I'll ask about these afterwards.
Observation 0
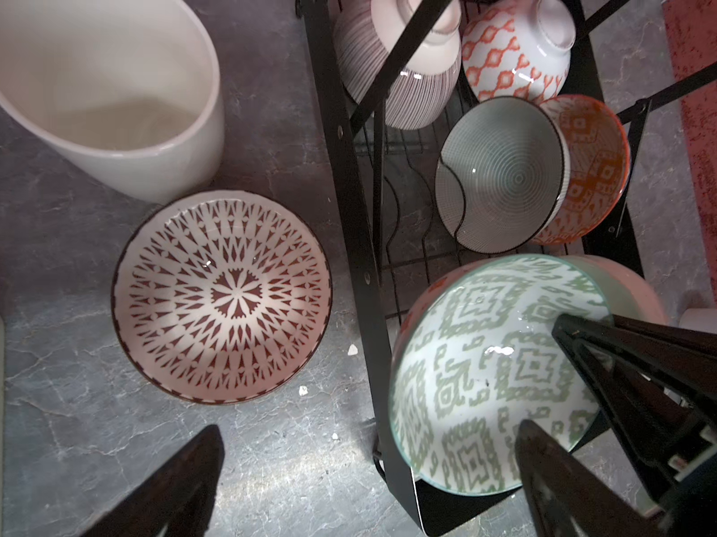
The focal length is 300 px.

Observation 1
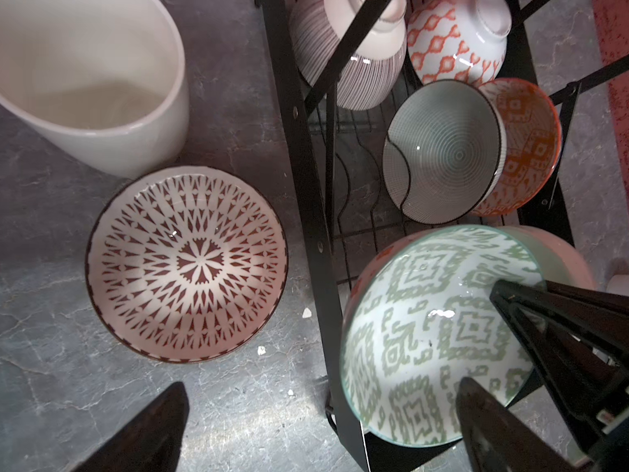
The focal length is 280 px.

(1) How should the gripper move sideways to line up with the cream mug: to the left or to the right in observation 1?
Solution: left
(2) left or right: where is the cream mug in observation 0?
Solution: left
